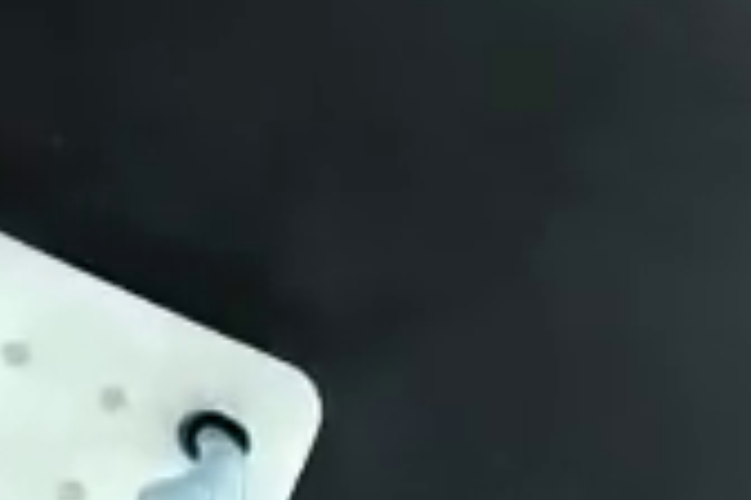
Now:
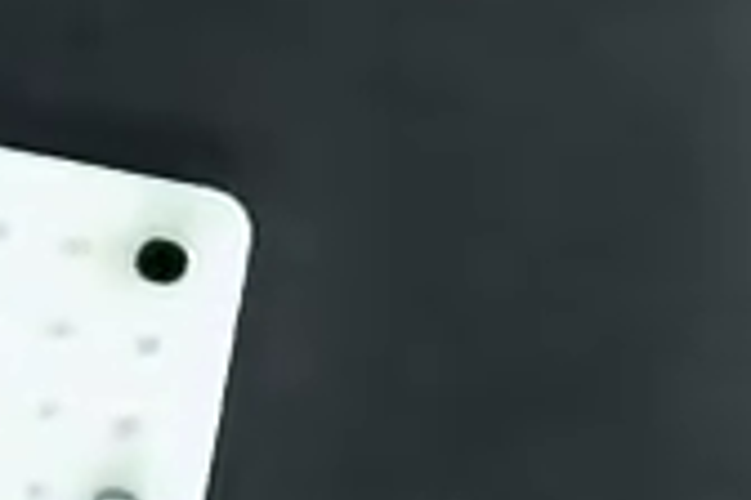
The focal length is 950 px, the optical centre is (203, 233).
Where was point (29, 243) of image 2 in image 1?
[52, 377]
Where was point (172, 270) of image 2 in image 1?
[218, 451]
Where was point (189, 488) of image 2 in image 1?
out of view
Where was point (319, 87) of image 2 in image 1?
[424, 269]
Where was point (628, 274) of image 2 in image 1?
out of view
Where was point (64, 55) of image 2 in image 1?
[141, 163]
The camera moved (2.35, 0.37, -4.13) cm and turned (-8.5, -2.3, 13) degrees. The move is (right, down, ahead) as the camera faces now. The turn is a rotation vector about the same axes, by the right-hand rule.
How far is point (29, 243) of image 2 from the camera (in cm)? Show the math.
Match in image 1: (52, 377)
Lens distortion: small
Corrected for the turn = (52, 377) rotated by (8.5, 2.3, -13) degrees = (112, 261)
Disparity in x = 112 - 29 = 83 px
Pixels from centre = 112 - 203 = -91 px
Depth = (focal length * move right - pixels from centre * move ahead) / disparity = (950 * 2.35 - (-91) * (-4.13)) / 83 = (2232.5 - 375.83) / 83 = 1856.67 / 83 = 22.4 cm
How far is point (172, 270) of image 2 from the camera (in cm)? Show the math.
Match in image 1: (218, 451)
Lens distortion: small
Corrected for the turn = (218, 451) rotated by (8.5, 2.3, -13) degrees = (287, 295)
Disparity in x = 287 - 172 = 115 px
Pixels from centre = 287 - 203 = 84 px
Depth = (focal length * move right - pixels from centre * move ahead) / disparity = (950 * 2.35 - 84 * (-4.13)) / 115 = (2232.5 - (-346.92)) / 115 = 2579.42 / 115 = 22.4 cm
